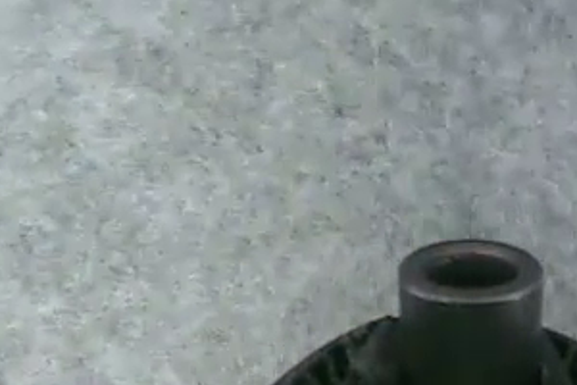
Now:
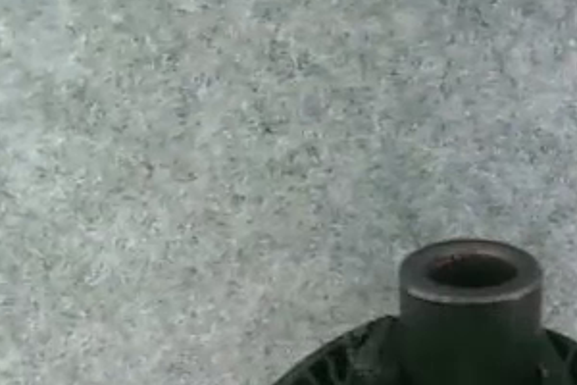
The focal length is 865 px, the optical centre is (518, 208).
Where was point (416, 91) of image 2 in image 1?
[492, 93]
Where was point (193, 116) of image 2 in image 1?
[267, 89]
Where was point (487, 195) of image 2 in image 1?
[548, 204]
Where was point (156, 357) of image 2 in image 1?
[198, 322]
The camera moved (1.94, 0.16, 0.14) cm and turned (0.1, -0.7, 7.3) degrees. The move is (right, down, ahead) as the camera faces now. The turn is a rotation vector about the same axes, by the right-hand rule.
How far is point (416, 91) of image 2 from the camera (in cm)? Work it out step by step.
Same point in image 1: (492, 93)
Lens distortion: small
Without the rotation = (492, 93) rotated by (-0.1, 0.7, -7.3) degrees = (488, 98)
Disparity in x = 488 - 416 = 72 px
Pixels from centre = 488 - 518 = -30 px
Depth = (focal length · move right - pixels from centre · move ahead) / disparity = (865 · 1.94 - (-30) · 0.14) / 72 = (1678.1 - (-4.2)) / 72 = 1682.3 / 72 = 23.4 cm
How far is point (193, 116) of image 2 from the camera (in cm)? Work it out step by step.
Same point in image 1: (267, 89)
Lens distortion: small
Without the rotation = (267, 89) rotated by (-0.1, 0.7, -7.3) degrees = (266, 123)
Disparity in x = 266 - 193 = 73 px
Pixels from centre = 266 - 518 = -252 px
Depth = (focal length · move right - pixels from centre · move ahead) / disparity = (865 · 1.94 - (-252) · 0.14) / 73 = (1678.1 - (-35.28)) / 73 = 1713.38 / 73 = 23.5 cm
